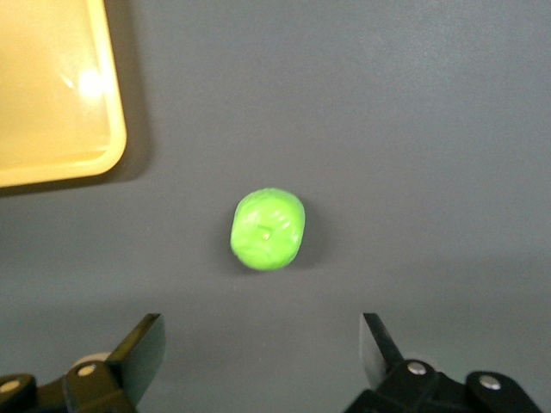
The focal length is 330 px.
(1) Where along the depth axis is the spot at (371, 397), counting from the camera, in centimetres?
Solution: That's 8.5 centimetres.
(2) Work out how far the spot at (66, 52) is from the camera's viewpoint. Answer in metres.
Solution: I'd say 0.326 metres.
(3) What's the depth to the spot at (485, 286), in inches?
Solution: 13.9 inches, roughly.
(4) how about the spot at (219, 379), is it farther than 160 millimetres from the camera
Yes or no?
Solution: yes
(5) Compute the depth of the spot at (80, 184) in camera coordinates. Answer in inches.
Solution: The spot at (80, 184) sits about 13.5 inches away.
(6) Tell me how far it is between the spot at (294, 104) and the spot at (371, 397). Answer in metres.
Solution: I'd say 0.290 metres.
